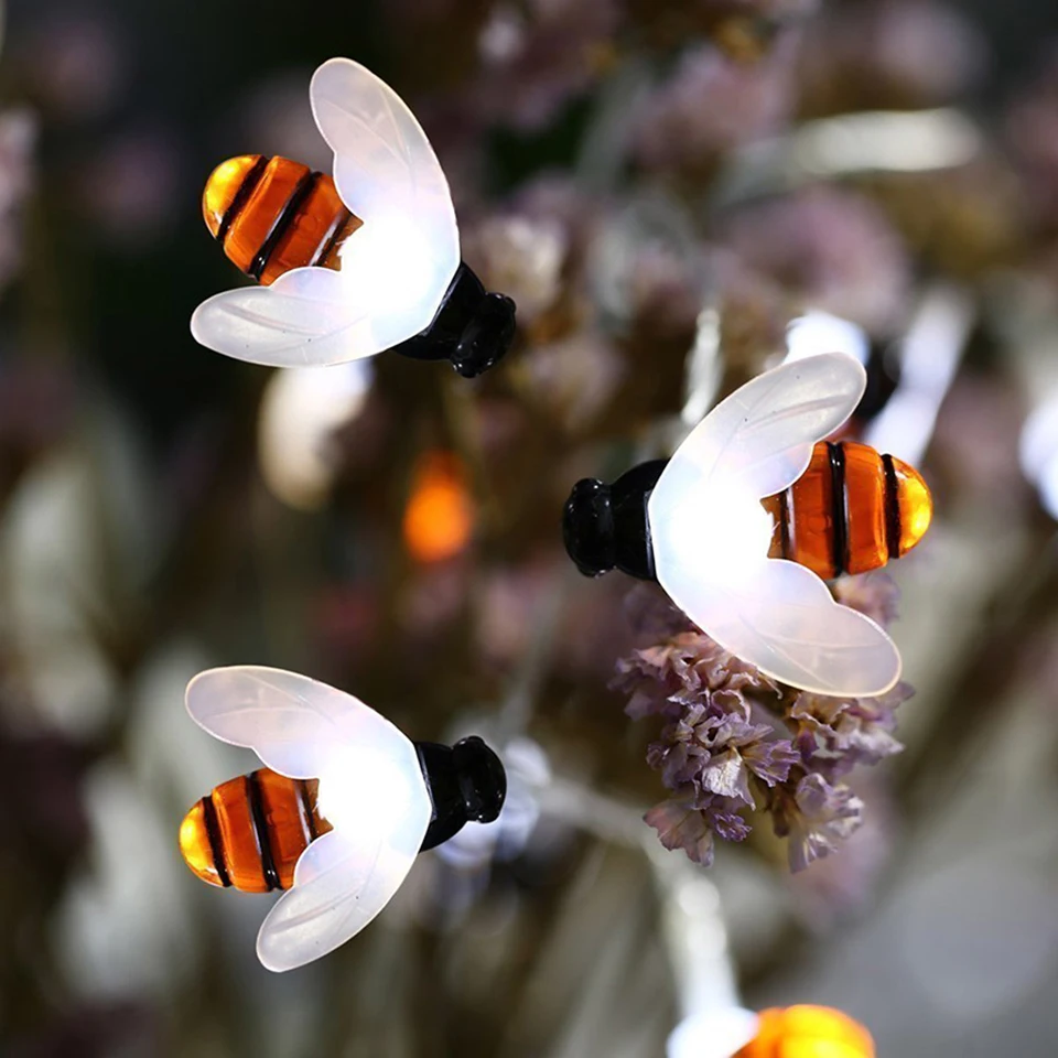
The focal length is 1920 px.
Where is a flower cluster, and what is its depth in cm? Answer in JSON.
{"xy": [754, 741], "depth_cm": 16.6}
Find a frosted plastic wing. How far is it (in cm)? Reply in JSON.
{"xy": [388, 197], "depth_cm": 16.7}
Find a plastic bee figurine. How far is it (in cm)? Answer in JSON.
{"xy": [758, 538], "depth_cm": 16.4}
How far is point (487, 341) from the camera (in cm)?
17.1
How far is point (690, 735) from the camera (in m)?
0.166
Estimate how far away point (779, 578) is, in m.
0.163
